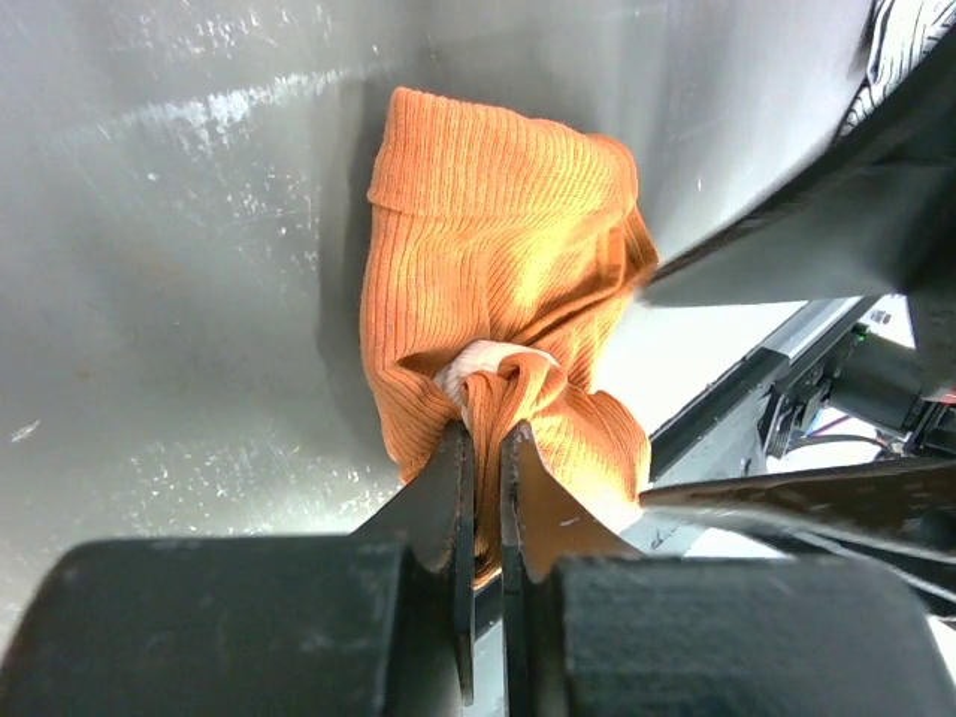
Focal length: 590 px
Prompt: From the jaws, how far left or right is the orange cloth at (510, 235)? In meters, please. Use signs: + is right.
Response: 0.004

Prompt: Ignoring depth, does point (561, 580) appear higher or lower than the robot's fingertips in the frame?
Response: lower

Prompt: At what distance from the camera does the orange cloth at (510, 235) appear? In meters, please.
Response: 0.130

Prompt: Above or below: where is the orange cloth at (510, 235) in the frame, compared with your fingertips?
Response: above

